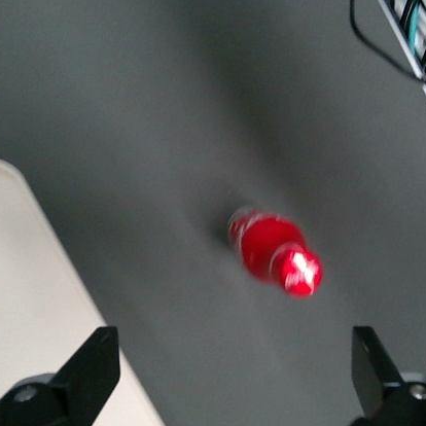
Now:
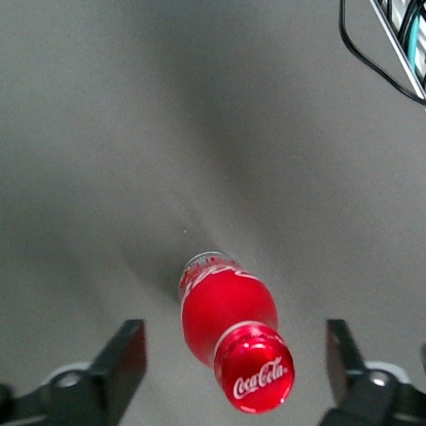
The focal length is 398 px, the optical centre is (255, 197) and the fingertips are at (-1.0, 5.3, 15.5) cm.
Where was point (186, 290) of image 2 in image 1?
[241, 230]
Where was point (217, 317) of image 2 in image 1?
[268, 243]
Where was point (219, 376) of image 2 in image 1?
[274, 275]
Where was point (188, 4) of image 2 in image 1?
[226, 4]
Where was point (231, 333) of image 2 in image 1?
[280, 250]
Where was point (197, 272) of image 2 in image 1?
[246, 217]
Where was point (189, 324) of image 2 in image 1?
[247, 253]
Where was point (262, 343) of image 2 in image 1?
[301, 256]
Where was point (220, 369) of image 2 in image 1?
[275, 272]
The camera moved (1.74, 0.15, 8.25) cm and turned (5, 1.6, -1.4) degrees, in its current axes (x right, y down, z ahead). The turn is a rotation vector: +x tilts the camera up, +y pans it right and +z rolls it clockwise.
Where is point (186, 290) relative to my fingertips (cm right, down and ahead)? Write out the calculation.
Same point in image 1: (241, 230)
Lens distortion: small
Corrected for the turn = (241, 230) rotated by (-5, -1.6, 1.4) degrees = (228, 265)
Shift in x = 228 - 186 = 42 px
Pixels from centre = 228 - 255 = -27 px
Depth = (focal length * move right - pixels from centre * move ahead) / shift = (398 * 1.74 - (-27) * 8.25) / 42 = (692.52 - (-222.75)) / 42 = 915.27 / 42 = 21.8 cm
Right of the camera = (x - centre x) * depth / focal length = (186 - 255) * 21.8 / 398 = -3.8 cm
Down from the camera = (y - centre y) * depth / focal length = (290 - 197) * 21.8 / 398 = 5.1 cm
From the fingertips = (right, down, depth) - fingertips = (-3.8, 5.1, 21.8) - (-1.0, 5.3, 15.5) = (-2.8, -0.2, 6.3) cm
Between the fingers? no
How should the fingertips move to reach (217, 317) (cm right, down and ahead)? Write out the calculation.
Same point in image 1: (268, 243)
Lens distortion: small
Corrected for the turn = (268, 243) rotated by (-5, -1.6, 1.4) degrees = (255, 279)
Shift in x = 255 - 217 = 38 px
Pixels from centre = 255 - 255 = 0 px
Depth = (focal length * move right - pixels from centre * move ahead) / shift = (398 * 1.74 - 0 * 8.25) / 38 = (692.52 - 0) / 38 = 692.52 / 38 = 18.2 cm
Right of the camera = (x - centre x) * depth / focal length = (217 - 255) * 18.2 / 398 = -1.7 cm
Down from the camera = (y - centre y) * depth / focal length = (317 - 197) * 18.2 / 398 = 5.5 cm
From the fingertips = (right, down, depth) - fingertips = (-1.7, 5.5, 18.2) - (-1.0, 5.3, 15.5) = (-0.7, 0.2, 2.7) cm
Between the fingers? no
